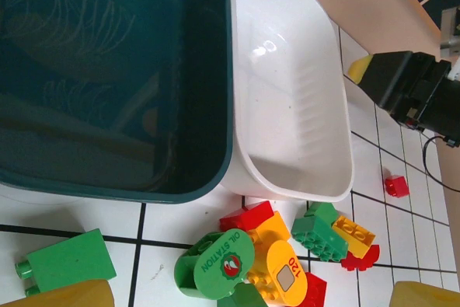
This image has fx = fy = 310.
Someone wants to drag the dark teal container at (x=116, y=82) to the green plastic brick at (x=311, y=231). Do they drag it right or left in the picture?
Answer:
Right.
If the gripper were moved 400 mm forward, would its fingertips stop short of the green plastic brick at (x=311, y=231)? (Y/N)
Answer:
N.
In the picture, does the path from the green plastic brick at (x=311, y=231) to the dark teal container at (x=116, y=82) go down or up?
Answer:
Up.
